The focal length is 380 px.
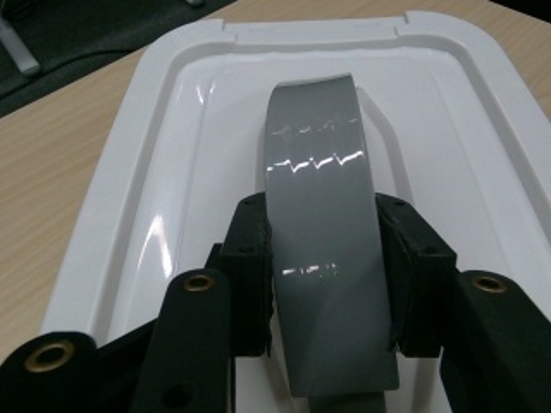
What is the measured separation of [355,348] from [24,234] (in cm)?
28.6

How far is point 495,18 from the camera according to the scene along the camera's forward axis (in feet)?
1.364

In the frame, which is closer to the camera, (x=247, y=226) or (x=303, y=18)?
(x=247, y=226)

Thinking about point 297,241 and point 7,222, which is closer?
point 297,241

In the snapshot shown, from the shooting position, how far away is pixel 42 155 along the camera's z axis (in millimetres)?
333

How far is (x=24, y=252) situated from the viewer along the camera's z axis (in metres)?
0.278

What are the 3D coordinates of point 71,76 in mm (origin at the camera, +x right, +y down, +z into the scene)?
(-791, -505, 1474)

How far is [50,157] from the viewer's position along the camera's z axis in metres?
0.332

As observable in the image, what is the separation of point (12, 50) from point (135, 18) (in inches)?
20.08

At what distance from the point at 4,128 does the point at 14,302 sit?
188mm

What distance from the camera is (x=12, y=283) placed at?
0.264 metres

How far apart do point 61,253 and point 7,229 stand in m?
0.054

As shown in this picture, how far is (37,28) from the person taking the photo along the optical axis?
1.695 metres

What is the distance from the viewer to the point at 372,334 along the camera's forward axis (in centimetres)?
9.0

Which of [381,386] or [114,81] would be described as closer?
[381,386]

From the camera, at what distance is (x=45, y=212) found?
0.297m

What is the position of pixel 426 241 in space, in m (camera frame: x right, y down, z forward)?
(0.033, 0.008, 0.080)
